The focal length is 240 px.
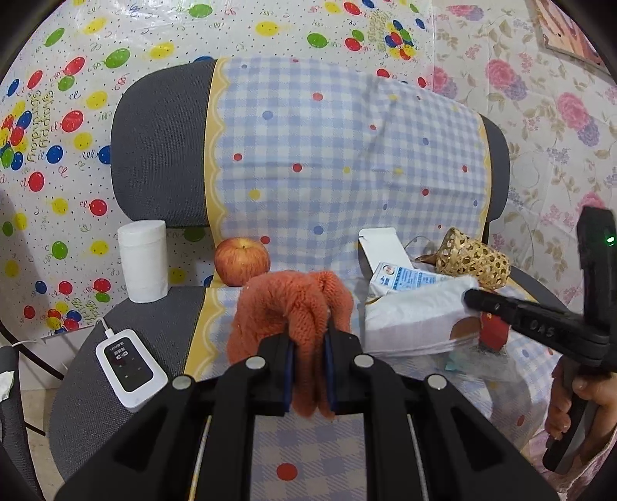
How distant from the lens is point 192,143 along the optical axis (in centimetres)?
27.6

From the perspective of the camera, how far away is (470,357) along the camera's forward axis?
0.204 metres

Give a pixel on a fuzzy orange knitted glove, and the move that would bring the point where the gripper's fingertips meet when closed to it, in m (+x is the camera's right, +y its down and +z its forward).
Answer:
(293, 308), offset (-0.006, -0.014, -0.029)

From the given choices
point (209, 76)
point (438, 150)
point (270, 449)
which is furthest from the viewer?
point (438, 150)

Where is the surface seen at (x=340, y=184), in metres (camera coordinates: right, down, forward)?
(0.047, -0.110, 0.330)

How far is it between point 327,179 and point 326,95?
0.132 meters

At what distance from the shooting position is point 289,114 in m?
0.289

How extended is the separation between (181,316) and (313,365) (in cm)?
24.4

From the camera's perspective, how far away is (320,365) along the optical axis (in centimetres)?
9.2

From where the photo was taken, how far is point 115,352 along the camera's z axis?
176 mm

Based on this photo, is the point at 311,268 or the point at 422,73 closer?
the point at 311,268

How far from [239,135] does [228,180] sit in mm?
65

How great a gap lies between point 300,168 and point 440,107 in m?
0.338

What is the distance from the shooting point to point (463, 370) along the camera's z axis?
0.190 m

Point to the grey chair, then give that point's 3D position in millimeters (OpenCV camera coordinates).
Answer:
(162, 147), at (-209, -162, 266)

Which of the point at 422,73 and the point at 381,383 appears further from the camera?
the point at 422,73

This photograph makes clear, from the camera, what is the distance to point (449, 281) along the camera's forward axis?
214 millimetres

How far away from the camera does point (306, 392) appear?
9.2 cm

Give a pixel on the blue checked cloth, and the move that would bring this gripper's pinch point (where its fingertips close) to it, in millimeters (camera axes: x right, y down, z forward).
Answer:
(328, 154), offset (29, -183, 180)

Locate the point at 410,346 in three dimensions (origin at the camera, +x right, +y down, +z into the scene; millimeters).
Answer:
(102, 86, 210)
